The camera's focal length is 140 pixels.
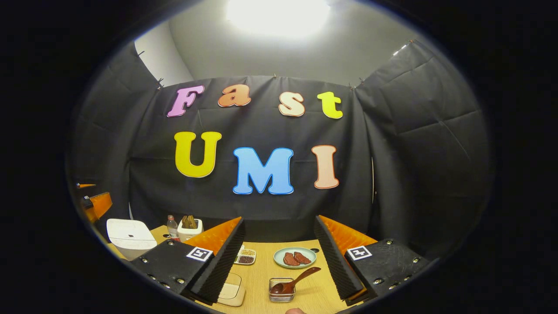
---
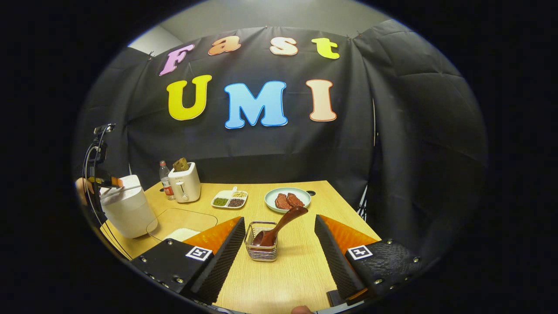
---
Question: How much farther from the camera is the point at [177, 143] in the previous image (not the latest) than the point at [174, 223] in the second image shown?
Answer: 34.6 cm

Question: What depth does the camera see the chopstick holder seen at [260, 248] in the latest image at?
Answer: ~26.6 cm

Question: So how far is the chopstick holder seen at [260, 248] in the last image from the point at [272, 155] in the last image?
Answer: ~56.3 cm

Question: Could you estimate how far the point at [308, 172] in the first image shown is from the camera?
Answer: ~81.5 cm

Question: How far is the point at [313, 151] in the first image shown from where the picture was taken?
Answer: ~84.8 cm

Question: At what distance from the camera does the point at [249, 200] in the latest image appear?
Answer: ~60.8 cm

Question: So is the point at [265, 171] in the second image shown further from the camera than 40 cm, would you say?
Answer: yes

